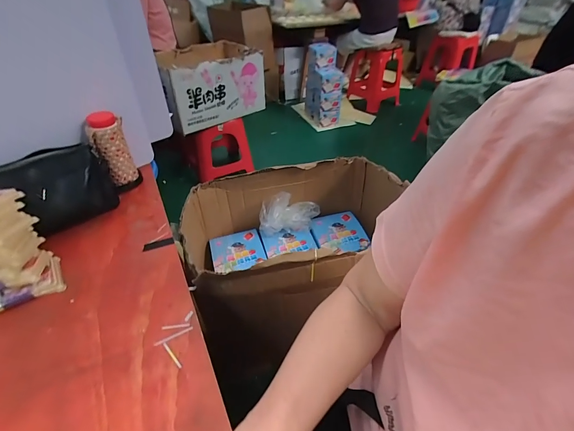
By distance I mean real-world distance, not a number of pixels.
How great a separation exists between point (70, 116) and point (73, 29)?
0.26m

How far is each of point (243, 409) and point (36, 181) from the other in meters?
0.56

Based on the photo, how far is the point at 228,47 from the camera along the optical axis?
1739 millimetres

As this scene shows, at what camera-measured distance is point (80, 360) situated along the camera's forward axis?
15.51 inches

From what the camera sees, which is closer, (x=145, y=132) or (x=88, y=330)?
(x=88, y=330)

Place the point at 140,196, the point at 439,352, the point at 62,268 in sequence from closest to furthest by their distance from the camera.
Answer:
the point at 439,352 → the point at 62,268 → the point at 140,196

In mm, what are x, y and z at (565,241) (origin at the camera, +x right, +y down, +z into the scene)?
(158, 15, 175)

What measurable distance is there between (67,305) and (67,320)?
29 mm

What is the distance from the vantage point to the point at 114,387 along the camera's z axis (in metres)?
0.37

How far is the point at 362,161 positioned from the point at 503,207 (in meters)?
0.69

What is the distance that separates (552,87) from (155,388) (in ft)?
1.52

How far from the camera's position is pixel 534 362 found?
0.18 meters

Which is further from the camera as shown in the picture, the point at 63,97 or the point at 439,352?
the point at 63,97

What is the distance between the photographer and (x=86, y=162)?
0.56 metres

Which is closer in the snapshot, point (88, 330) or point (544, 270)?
point (544, 270)

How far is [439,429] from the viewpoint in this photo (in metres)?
0.24

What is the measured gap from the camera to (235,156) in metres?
2.15

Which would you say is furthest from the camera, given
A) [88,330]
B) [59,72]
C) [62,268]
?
[59,72]

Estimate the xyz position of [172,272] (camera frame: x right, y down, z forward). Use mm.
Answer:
(-185, 93, 500)

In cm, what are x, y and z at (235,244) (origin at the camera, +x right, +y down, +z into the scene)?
(-14.9, 8.4, 88.5)

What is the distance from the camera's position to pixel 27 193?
1.646 ft

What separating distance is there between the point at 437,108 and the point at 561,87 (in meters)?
1.57

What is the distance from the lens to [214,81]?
1486 mm
